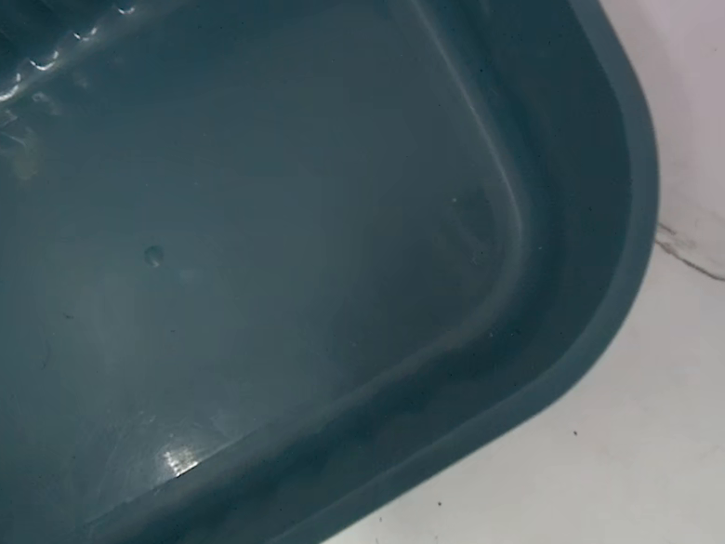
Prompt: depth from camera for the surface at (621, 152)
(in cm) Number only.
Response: 14.1

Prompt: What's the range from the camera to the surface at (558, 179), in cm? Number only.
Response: 17.8

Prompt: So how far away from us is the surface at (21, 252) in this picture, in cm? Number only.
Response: 19.8

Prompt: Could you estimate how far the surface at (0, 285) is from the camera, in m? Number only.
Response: 0.198

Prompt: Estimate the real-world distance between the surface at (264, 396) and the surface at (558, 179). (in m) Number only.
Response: 0.105

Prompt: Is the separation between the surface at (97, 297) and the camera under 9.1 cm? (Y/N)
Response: N

